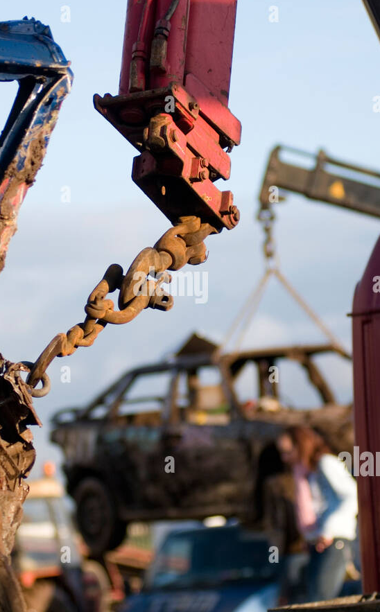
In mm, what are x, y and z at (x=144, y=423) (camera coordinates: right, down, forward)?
(-573, 1486, 14744)

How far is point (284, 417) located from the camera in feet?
46.5

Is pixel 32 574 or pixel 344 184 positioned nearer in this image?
pixel 32 574

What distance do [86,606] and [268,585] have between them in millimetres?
2741

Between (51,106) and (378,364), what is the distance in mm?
2163

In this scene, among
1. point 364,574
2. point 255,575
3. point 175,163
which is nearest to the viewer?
point 175,163

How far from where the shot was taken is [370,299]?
5367mm

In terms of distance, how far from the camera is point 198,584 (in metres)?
12.0

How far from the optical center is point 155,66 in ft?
12.1

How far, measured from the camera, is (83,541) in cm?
1489

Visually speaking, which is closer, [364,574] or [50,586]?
[364,574]

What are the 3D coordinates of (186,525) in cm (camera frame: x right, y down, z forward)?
(-3, 246, 1313)

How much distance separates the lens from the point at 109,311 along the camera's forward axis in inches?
139

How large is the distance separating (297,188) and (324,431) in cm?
325

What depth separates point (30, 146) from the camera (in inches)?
145

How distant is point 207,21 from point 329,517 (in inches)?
218

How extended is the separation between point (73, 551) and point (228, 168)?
35.3 feet

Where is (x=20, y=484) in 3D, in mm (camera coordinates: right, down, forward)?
(-516, 545, 3553)

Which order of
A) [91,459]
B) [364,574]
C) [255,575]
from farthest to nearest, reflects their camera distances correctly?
[91,459]
[255,575]
[364,574]

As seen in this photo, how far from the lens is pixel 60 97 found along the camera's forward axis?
3.77 metres

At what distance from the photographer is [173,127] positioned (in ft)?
11.8

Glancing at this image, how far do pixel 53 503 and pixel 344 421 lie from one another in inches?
155

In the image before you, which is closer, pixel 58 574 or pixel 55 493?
pixel 58 574
